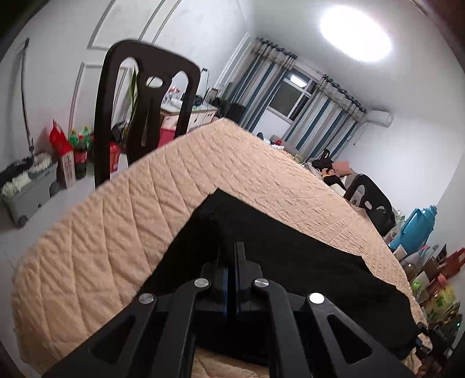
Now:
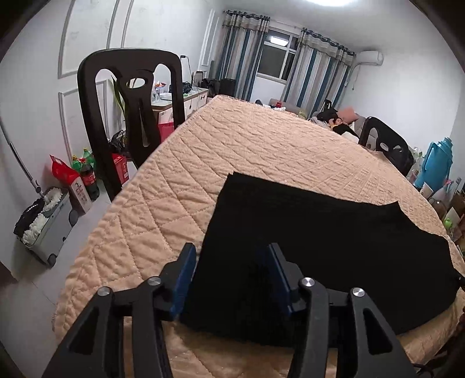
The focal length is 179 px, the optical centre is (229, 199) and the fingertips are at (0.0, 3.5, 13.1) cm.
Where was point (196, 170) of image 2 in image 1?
[182, 182]
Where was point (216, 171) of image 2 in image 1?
[199, 188]
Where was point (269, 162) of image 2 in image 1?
[249, 193]
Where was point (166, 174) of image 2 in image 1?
[155, 177]
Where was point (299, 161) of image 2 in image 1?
[278, 200]
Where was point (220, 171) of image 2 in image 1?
[203, 189]
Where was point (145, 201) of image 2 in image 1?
[129, 194]
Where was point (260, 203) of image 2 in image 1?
[231, 222]
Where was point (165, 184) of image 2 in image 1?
[151, 185]
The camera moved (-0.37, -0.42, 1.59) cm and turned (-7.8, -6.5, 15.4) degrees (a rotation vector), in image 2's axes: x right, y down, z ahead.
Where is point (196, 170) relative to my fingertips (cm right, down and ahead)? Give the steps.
Match in image 1: (182, 182)
Lens distortion: small
Without the rotation = (182, 182) rotated by (7.8, 6.5, -15.4) degrees = (196, 168)
Disparity in y = 168 − 170 = -2 px, too small to triangulate
Depth by eye ≈ 19.5 cm
Right of the camera = (x − centre x) × depth ÷ focal length = (196 − 229) × 19.5 ÷ 179 = -3.6 cm
Down from the camera = (y − centre y) × depth ÷ focal length = (170 − 199) × 19.5 ÷ 179 = -3.2 cm
Offset = (right, down, depth) − fingertips = (-3.6, -3.2, 19.5) − (0.0, 3.5, 13.1) = (-3.6, -6.7, 6.4) cm
Would the fingertips close on that exact spot? no
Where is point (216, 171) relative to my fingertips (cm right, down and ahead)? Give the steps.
Match in image 1: (199, 188)
Lens distortion: small
Without the rotation = (199, 188) rotated by (7.8, 6.5, -15.4) degrees = (214, 170)
Disparity in x = 214 − 216 = -2 px, too small to triangulate
Depth by eye ≈ 20.2 cm
Right of the camera = (x − centre x) × depth ÷ focal length = (216 − 229) × 20.2 ÷ 179 = -1.5 cm
Down from the camera = (y − centre y) × depth ÷ focal length = (171 − 199) × 20.2 ÷ 179 = -3.2 cm
Offset = (right, down, depth) − fingertips = (-1.5, -3.2, 20.2) − (0.0, 3.5, 13.1) = (-1.5, -6.7, 7.1) cm
Would the fingertips close on that exact spot? no
